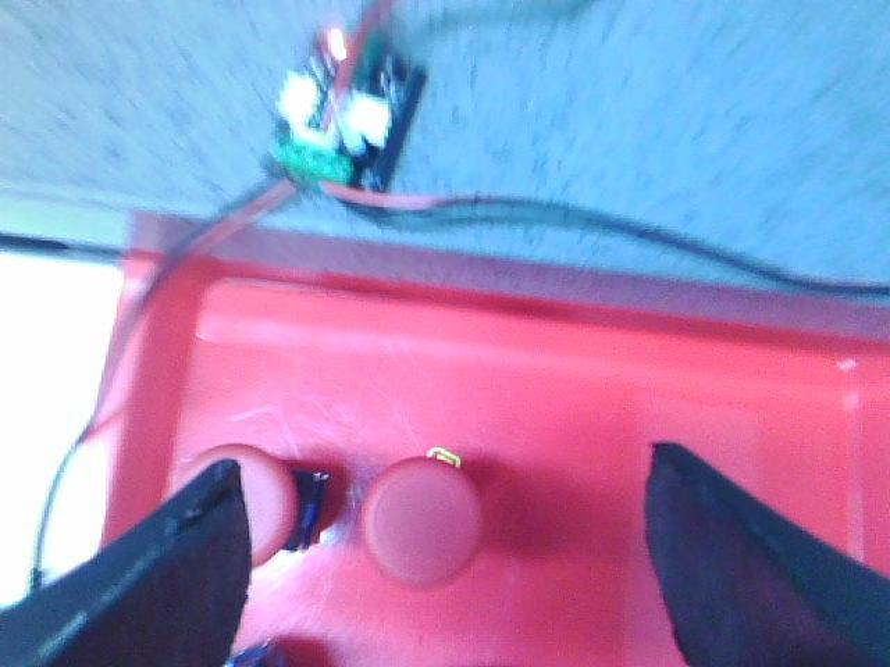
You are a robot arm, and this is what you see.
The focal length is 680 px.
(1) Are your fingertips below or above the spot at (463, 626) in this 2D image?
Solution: Above.
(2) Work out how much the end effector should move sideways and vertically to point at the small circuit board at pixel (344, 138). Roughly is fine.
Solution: Left 31 millimeters and up 50 millimeters.
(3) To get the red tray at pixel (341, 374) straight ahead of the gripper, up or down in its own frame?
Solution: Down.
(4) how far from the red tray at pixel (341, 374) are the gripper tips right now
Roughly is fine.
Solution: 175 millimeters.
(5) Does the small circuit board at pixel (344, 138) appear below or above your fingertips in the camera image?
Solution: Above.
